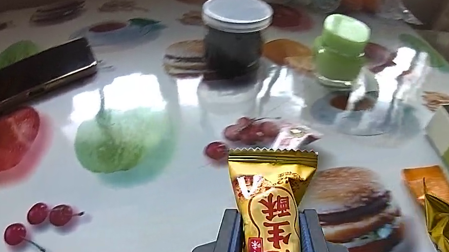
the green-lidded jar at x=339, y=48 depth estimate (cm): 29.8
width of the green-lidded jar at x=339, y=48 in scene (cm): 5.3
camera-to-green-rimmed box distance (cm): 26.9
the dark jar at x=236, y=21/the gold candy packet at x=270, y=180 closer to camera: gold candy packet
